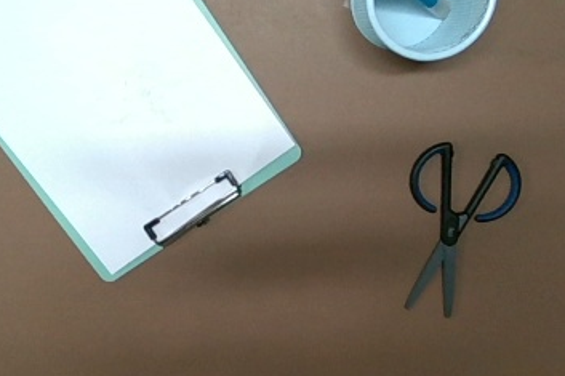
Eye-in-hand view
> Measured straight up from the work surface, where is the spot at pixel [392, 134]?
around 0 mm
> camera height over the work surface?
around 546 mm
